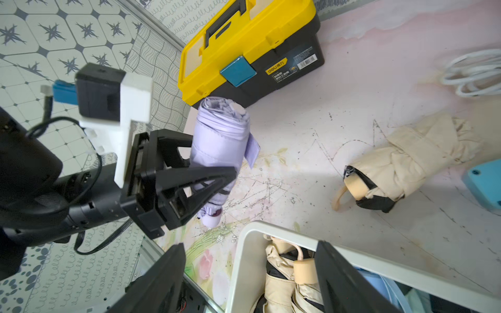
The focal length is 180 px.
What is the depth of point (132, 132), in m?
0.150
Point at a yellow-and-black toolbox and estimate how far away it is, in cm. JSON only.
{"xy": [254, 49], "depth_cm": 35.0}
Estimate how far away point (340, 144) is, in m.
0.347
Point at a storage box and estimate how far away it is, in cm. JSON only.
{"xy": [249, 265], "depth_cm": 26.0}
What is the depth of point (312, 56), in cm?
38.7
